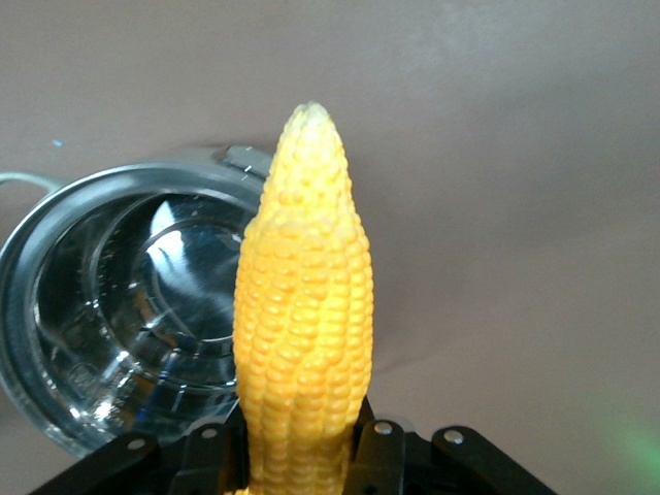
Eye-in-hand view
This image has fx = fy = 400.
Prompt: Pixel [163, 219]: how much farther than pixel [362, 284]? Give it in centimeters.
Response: ~23.2 centimetres.

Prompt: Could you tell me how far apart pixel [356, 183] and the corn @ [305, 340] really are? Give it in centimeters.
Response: ~28.0 centimetres.

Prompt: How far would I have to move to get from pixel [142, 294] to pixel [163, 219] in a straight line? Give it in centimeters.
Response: ~7.2 centimetres.

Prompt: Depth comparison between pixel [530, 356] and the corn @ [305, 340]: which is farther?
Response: Pixel [530, 356].

